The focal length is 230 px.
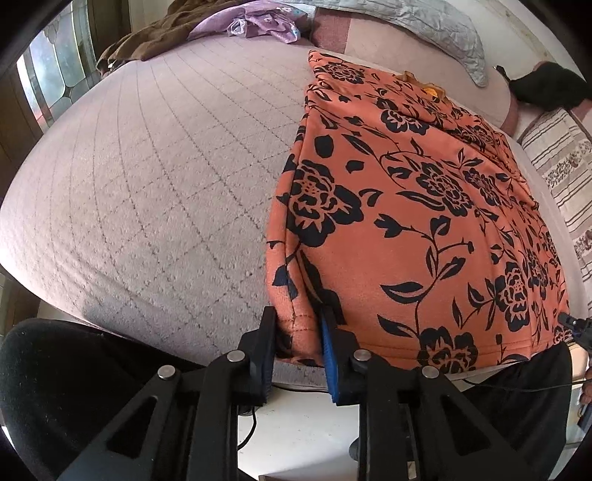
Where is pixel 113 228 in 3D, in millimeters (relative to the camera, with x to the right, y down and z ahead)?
(-136, -19, 130)

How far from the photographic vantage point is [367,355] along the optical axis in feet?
0.24

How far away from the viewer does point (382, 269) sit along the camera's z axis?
5.26 inches

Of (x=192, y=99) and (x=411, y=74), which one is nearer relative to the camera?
(x=192, y=99)

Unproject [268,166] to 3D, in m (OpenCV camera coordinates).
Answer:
(-0.021, -0.068, 0.168)

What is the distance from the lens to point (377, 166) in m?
0.18

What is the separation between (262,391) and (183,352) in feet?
0.23

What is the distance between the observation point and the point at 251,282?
13.0 centimetres

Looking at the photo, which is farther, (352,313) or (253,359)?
(352,313)

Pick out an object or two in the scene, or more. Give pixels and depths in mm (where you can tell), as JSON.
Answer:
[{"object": "orange floral garment", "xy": [407, 222], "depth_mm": 152}, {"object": "quilted bedspread", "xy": [148, 185], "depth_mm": 147}, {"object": "grey pillow", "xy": [426, 33]}, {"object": "purple cloth", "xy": [258, 26]}]

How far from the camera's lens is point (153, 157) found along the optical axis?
16.1cm

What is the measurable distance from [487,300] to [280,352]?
16.8cm

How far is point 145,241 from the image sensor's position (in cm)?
13.0

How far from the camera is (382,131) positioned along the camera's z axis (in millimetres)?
214

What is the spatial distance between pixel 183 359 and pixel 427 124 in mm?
332

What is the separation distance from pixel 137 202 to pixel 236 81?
231mm

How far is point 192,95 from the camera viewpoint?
8.64 inches

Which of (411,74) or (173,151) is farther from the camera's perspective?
(411,74)
